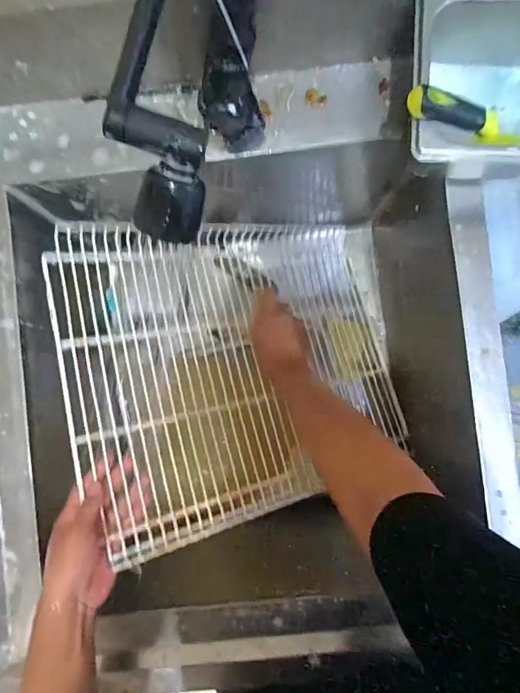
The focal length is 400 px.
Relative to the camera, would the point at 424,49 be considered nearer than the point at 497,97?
Yes

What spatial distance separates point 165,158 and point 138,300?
0.276m

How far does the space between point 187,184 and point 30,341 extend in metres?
0.301

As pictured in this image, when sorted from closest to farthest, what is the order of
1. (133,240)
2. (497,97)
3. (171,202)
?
1. (171,202)
2. (497,97)
3. (133,240)

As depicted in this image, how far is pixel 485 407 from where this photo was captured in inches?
17.12

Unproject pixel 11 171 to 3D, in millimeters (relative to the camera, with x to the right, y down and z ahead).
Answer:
(-283, -200, 457)

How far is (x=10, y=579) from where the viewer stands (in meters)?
0.440

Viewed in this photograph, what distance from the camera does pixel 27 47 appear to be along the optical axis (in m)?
0.390

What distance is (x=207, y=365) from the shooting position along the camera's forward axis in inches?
21.71

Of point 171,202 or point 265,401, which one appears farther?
point 265,401

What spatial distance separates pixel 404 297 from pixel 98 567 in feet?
1.973

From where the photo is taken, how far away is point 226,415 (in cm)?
54.0

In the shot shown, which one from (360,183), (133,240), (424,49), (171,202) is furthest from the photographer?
(360,183)

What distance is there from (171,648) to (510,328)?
2.111ft

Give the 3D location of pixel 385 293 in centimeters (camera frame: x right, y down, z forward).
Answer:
(22.7, -9.7, 72.8)

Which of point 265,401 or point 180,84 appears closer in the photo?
point 180,84

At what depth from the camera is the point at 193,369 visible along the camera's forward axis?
54.2 centimetres

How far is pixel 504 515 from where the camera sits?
1.406ft

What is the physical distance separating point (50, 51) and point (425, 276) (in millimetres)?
582

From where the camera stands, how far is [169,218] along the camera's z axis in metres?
0.303

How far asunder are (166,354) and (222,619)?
12.46 inches

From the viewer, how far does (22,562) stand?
1.451 feet

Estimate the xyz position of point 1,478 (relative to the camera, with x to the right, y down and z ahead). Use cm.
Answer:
(-28.9, 14.8, 44.6)
